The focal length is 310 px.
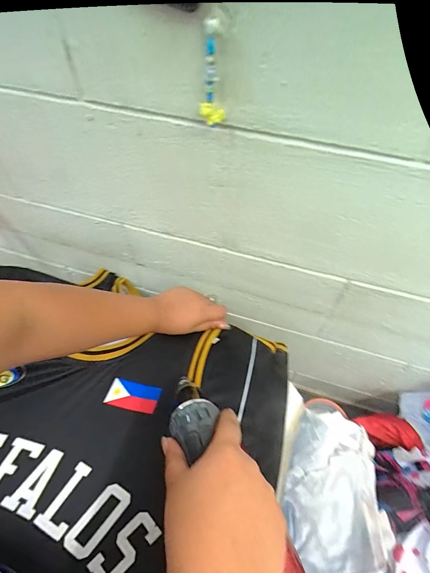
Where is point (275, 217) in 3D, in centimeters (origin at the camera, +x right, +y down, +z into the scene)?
(8.7, -9.9, 44.8)

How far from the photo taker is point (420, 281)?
1.522ft

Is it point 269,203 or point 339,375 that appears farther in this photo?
point 339,375

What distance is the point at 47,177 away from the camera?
540 millimetres

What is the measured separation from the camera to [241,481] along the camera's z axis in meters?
0.22

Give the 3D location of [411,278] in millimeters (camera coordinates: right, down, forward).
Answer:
(293, -12, 464)

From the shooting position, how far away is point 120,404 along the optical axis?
16.62 inches

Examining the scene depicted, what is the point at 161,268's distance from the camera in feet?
2.12

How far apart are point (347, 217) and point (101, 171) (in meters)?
0.37

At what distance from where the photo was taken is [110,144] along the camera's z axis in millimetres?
438

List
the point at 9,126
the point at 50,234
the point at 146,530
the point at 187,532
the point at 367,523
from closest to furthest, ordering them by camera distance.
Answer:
the point at 187,532 < the point at 146,530 < the point at 367,523 < the point at 9,126 < the point at 50,234

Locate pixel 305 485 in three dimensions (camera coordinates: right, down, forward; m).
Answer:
(0.125, 0.276, 0.430)

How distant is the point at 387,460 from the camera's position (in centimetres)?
63.6

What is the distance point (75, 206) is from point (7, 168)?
5.05 inches

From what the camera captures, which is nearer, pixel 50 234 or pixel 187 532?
pixel 187 532

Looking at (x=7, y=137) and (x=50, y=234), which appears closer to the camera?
(x=7, y=137)

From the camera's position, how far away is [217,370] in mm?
680

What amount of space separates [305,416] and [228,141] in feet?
1.33

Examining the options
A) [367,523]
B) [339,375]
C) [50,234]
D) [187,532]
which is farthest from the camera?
[339,375]

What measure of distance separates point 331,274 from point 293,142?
0.765 feet

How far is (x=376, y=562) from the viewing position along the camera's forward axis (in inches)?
14.79

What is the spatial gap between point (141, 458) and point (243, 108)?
0.43 metres

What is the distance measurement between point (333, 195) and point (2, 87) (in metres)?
0.46
